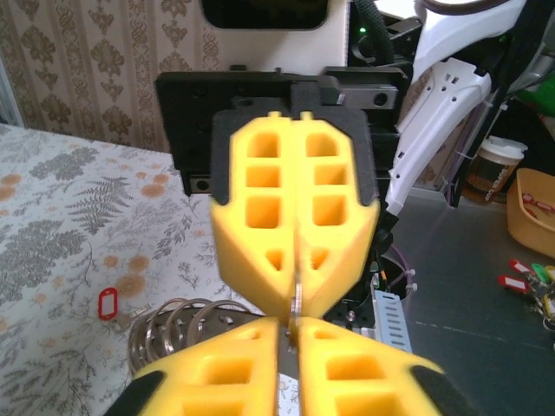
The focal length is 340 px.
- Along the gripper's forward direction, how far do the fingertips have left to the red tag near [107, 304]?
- about 262mm
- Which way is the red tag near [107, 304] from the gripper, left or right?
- left
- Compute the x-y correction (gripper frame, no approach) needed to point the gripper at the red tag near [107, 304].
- left by 224mm, down by 226mm
